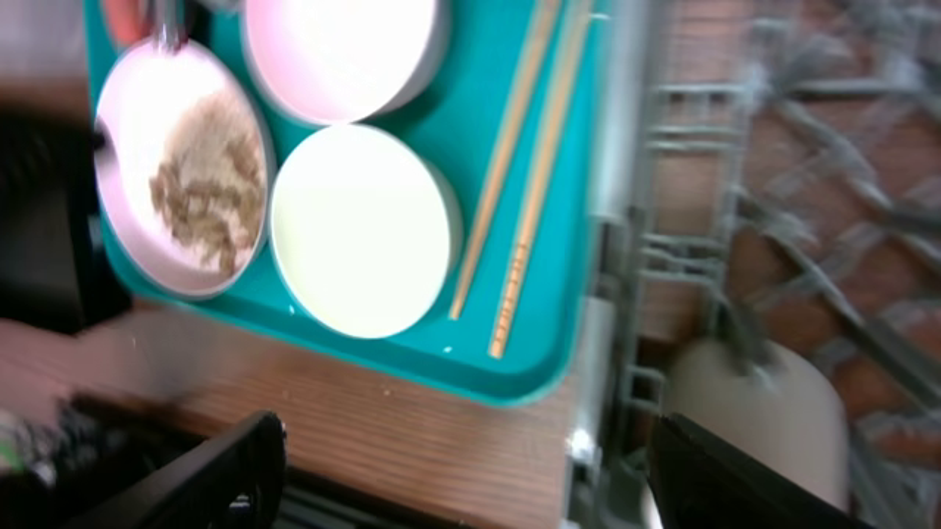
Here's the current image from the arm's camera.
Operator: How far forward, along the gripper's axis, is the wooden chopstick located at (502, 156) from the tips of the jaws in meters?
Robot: About 0.201 metres
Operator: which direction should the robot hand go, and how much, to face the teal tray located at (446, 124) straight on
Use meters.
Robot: Left by 0.014 metres / up by 0.028 metres
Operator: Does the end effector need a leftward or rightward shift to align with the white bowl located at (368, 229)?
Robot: Left
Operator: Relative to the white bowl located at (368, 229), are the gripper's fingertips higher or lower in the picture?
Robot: Lower
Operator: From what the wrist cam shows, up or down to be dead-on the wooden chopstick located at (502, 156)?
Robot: Up
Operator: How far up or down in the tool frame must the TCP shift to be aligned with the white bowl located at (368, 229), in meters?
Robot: Down by 0.022 metres
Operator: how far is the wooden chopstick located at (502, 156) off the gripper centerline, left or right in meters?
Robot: Right by 0.019 metres
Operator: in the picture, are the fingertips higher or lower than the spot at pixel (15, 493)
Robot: Higher
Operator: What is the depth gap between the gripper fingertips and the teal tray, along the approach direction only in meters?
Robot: About 0.221 metres
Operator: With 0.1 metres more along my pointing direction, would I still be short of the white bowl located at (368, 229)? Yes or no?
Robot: Yes
